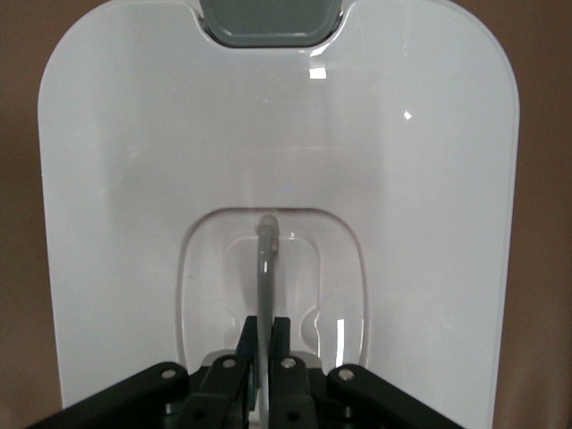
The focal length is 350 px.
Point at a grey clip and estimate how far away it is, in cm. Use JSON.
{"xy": [271, 23], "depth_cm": 15.2}
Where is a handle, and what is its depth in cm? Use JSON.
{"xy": [265, 260], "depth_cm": 16.4}
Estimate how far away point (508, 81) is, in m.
0.154
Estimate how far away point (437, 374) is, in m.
0.176
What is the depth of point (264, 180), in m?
0.165
